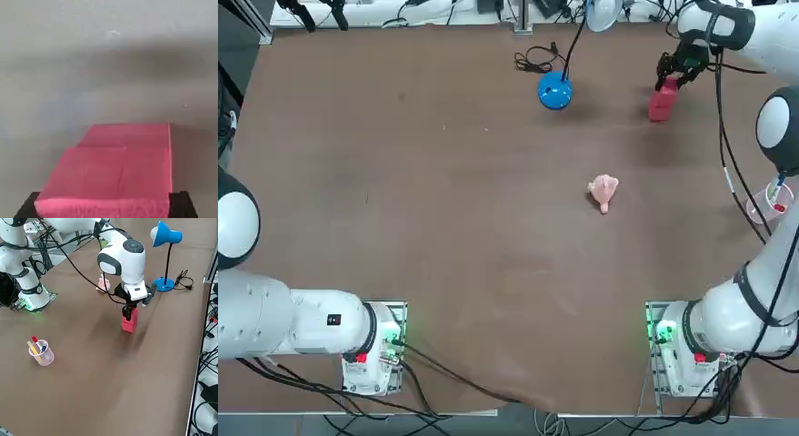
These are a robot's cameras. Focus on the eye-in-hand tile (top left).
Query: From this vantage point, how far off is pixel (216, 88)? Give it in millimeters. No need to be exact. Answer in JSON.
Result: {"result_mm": 233}
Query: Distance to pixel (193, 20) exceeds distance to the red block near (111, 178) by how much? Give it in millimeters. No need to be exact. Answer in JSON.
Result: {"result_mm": 90}
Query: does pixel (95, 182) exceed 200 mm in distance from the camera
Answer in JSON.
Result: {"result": false}
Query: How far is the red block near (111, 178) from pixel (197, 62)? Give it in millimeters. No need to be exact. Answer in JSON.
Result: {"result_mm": 133}
